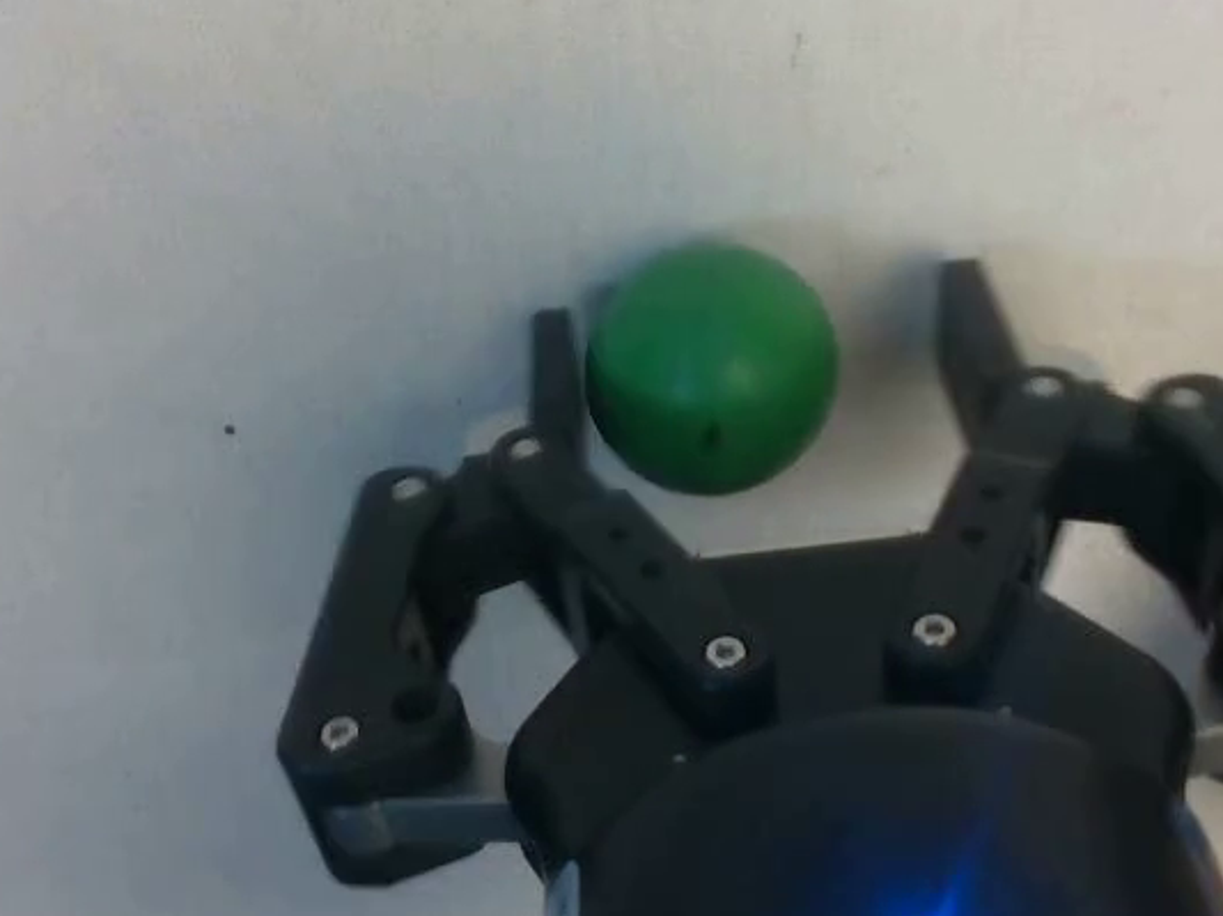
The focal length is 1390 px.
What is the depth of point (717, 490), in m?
0.24
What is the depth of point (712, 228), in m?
0.25
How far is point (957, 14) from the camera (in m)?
0.22
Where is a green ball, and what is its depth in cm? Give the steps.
Pixel: (714, 352)
Edges: (622, 458), (799, 281)
Size in the image = sqrt((799 - 622)^2 + (458 - 281)^2) = 250 px
Physical size ≈ 4.2 cm
Distance = focal length * physical size / size in the image = 1390 * 4.2 / 250 = 23.4 cm
